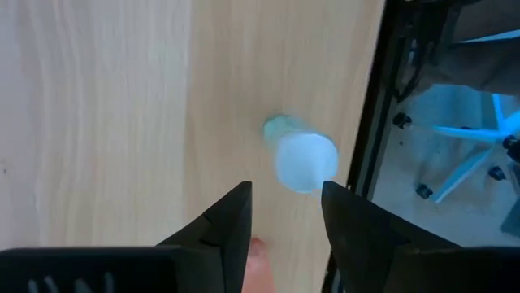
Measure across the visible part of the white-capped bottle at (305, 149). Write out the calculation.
Real size ≈ 2.7 cm
Edges: (273, 160), (332, 140)
Size in pixels = √((332 − 273)² + (160 − 140)²) = 62 px
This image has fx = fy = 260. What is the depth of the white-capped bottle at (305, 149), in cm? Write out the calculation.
Distance = focal length × real size ÷ size in pixels = 260 × 2.7 ÷ 62 = 11.3 cm
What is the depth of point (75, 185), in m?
0.162
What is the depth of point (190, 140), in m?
0.165
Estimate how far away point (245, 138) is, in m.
0.170
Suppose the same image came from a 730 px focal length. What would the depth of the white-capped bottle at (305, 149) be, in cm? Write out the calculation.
Distance = focal length × real size ÷ size in pixels = 730 × 2.7 ÷ 62 = 31.8 cm
